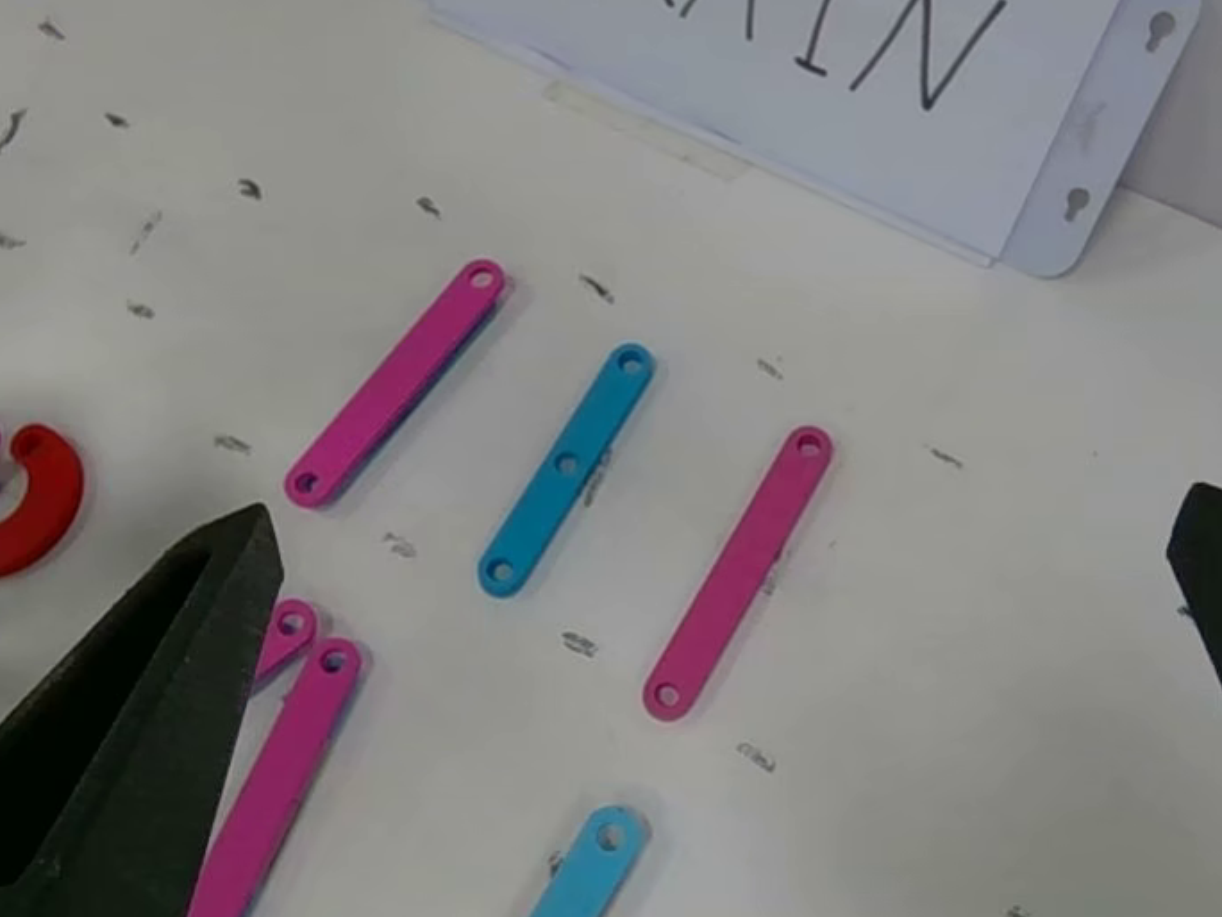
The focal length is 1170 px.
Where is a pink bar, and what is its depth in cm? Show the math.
Pixel: (774, 513)
Endpoints: (656, 718), (821, 429)
Size in pixels = sqrt((821 - 656)^2 + (718 - 429)^2) = 333 px
Actual size: about 13.1 cm
Depth = focal length * actual size / size in pixels = 1170 * 13.1 / 333 = 46.0 cm
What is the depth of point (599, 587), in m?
0.44
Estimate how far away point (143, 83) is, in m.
0.56
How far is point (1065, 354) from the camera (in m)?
0.46
